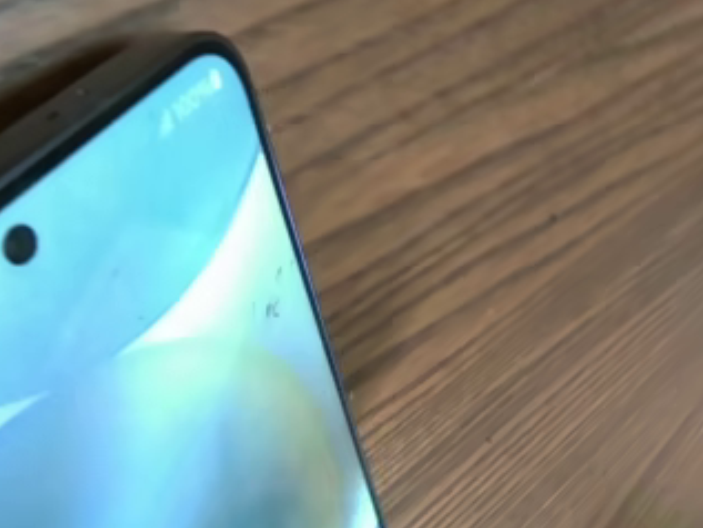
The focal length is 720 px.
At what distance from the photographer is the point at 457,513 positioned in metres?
0.181

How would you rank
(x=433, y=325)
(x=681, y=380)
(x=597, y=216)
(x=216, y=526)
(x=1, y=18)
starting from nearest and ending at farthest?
(x=1, y=18), (x=216, y=526), (x=433, y=325), (x=597, y=216), (x=681, y=380)

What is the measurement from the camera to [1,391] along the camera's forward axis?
7.6 cm

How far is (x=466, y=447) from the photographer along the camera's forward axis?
17.3 centimetres

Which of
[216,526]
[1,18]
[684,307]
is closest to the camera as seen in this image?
[1,18]

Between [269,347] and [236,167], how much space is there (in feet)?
0.089

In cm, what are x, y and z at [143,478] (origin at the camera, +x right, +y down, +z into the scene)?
(-2.6, 2.7, 9.3)

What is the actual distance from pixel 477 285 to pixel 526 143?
0.032 metres

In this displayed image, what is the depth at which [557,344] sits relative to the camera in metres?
0.187

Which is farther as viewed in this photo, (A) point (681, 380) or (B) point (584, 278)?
(A) point (681, 380)

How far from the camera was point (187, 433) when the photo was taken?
0.317 feet

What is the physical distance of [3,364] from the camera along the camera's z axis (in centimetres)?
7.6

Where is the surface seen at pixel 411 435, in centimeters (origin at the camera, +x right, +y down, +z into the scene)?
(1.3, 3.7, 15.6)

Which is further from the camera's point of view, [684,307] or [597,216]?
[684,307]

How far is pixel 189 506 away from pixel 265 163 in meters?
0.048

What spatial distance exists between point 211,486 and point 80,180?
0.048 m

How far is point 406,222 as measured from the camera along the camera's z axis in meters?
0.132

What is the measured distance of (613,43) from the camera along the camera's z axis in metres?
0.158

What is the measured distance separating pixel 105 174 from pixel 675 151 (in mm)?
168

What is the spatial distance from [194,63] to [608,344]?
162 millimetres

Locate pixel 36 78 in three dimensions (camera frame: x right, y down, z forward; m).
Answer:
(-0.036, -0.021, 0.084)

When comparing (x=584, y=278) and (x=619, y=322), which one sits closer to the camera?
(x=584, y=278)

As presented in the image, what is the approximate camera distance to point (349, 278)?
0.418 feet
